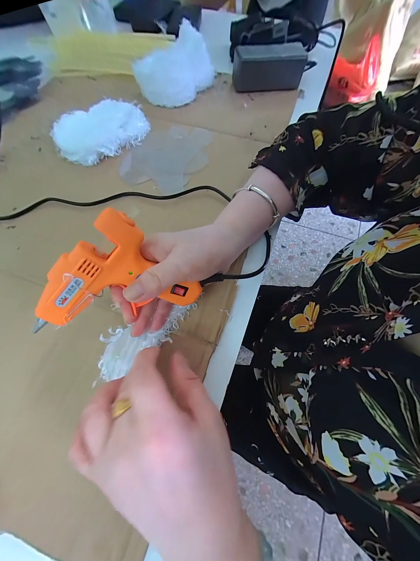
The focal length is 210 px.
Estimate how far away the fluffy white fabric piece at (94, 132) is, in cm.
34.8
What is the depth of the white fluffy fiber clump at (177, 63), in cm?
39.0
